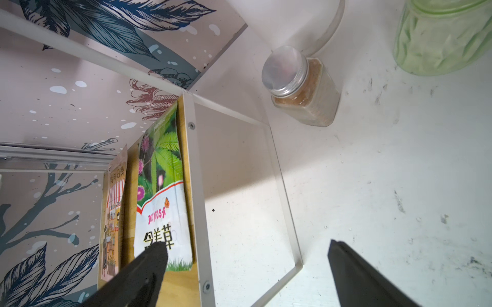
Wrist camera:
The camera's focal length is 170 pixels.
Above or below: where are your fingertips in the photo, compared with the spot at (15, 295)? above
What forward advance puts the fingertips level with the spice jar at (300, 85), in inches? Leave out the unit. 4.2
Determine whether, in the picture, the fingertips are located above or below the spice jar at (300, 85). below
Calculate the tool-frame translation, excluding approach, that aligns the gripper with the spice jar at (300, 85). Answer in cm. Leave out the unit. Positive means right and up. (+4.8, +6.8)
